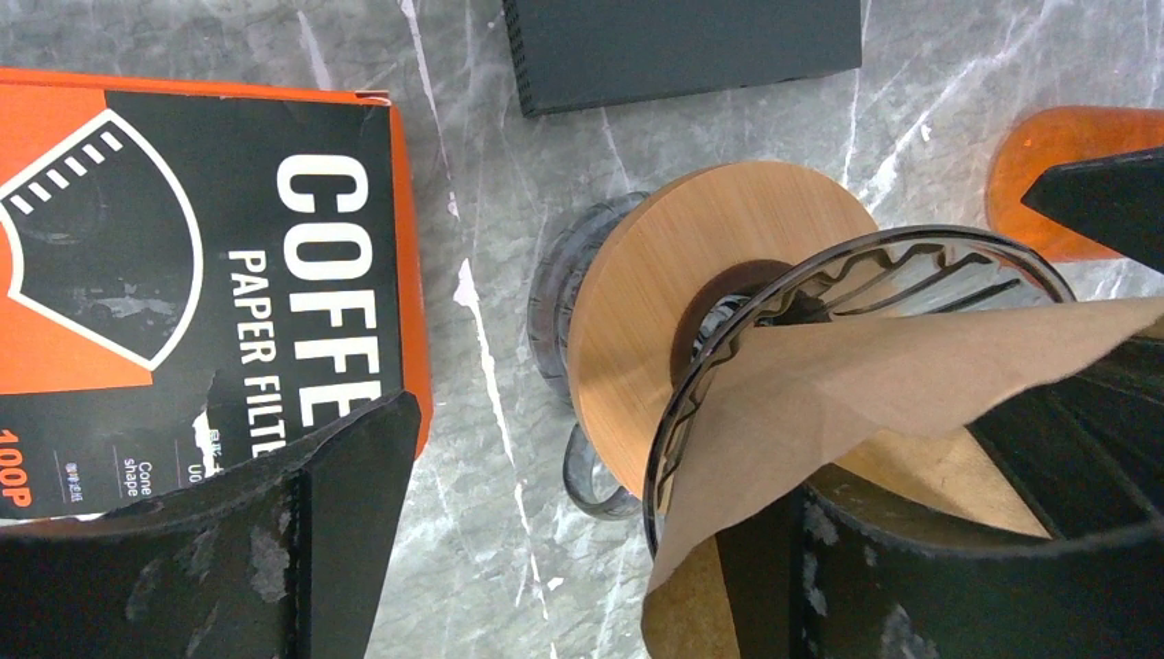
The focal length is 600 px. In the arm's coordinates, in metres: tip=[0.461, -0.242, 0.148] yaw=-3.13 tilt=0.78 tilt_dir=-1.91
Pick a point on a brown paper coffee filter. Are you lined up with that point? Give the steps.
Brown paper coffee filter: at (879, 386)
Spot straight below the gripper: (475, 324)
Error right in the image ≈ 0.032 m
Error up in the image ≈ 0.020 m (measured parallel to the ground, though from here the point appears below the landing spot)
Image right, in the arm's axes = (cos(yaw), sin(yaw)) = (cos(-3.13), sin(-3.13)) = (-1.000, -0.012)
Image up, in the arm's axes = (-sin(yaw), cos(yaw)) = (0.012, -1.000)
Move = error right * image right + error up * image up = 0.032 * (-1.000, -0.012) + 0.020 * (0.012, -1.000) = (-0.032, -0.020) m
New position = tip + move = (0.461, -0.242) + (-0.032, -0.020) = (0.429, -0.262) m
Length of the move = sqrt((-0.032)^2 + (-0.020)^2) = 0.038 m
Lined up (within 0.02 m)? 0.038 >= 0.02, so no
